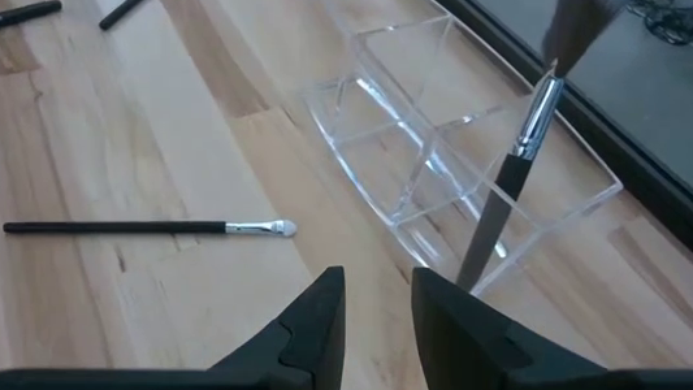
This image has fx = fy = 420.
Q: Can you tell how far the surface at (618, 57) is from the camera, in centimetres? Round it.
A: 207 cm
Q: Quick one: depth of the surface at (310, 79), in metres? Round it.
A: 0.30 m
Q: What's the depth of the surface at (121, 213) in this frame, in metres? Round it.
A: 0.22 m
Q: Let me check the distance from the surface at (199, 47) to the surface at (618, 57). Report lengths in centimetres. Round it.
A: 234 cm
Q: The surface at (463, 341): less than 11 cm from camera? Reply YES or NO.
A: YES
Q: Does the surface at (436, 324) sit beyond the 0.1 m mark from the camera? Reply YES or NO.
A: NO
